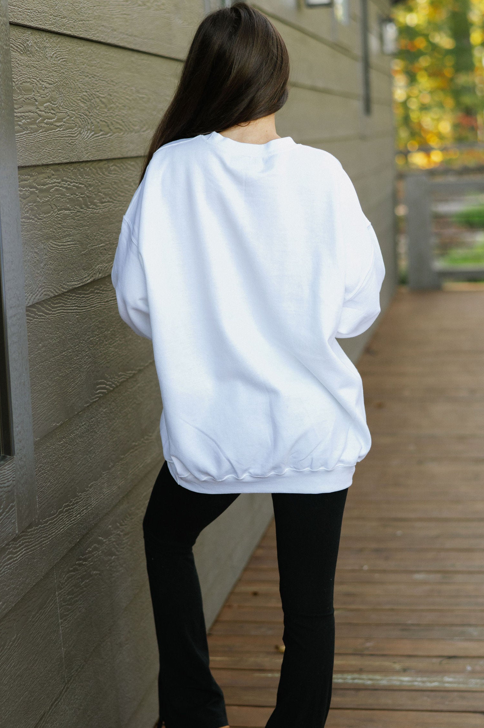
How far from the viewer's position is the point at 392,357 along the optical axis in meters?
6.55

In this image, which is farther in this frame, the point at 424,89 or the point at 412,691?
the point at 424,89

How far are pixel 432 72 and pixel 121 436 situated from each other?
81.6 feet

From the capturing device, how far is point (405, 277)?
10776mm

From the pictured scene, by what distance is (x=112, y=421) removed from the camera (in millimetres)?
2067

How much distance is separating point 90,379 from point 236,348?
1.40ft

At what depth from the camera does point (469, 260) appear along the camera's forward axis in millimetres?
9775

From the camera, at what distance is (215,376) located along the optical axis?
165 centimetres

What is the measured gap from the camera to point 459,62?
82.3 ft

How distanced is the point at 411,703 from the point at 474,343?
466 centimetres

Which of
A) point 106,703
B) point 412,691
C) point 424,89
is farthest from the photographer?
point 424,89

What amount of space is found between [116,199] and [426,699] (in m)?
1.43

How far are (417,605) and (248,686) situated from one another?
27.6 inches

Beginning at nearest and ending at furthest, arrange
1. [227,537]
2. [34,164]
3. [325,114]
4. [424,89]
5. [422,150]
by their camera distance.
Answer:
[34,164], [227,537], [325,114], [422,150], [424,89]

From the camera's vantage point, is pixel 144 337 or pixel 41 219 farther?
pixel 144 337

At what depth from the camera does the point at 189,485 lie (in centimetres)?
174

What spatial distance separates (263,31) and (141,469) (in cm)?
104

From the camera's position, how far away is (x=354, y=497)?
4.00m

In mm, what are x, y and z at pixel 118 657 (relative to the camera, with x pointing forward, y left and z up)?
(2077, 264, -626)

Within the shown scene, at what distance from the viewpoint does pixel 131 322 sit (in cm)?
175

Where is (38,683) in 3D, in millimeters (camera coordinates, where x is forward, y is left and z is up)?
(1634, 343, -537)

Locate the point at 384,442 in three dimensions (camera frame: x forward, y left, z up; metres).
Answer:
(4.70, -0.68, -0.38)

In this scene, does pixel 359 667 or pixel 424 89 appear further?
pixel 424 89
